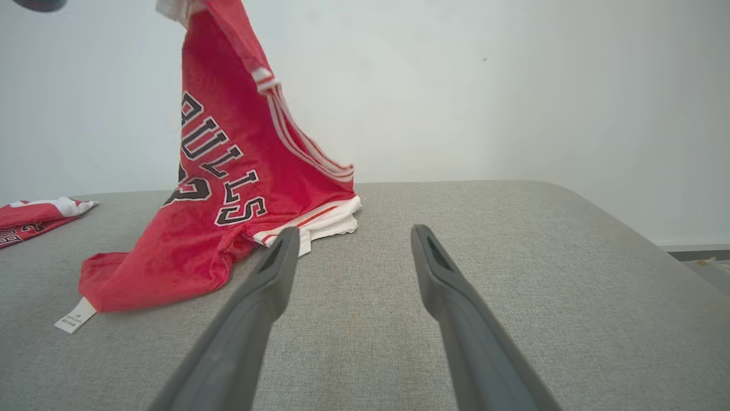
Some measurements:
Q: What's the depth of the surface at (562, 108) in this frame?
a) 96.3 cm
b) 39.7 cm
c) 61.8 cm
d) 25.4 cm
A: c)
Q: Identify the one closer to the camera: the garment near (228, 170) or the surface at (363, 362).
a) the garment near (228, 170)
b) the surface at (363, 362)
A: b)
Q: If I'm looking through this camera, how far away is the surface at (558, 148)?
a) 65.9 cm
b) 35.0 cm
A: a)
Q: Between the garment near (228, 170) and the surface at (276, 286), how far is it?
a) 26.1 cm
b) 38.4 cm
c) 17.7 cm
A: a)
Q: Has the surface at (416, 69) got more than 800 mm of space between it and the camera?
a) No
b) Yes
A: a)
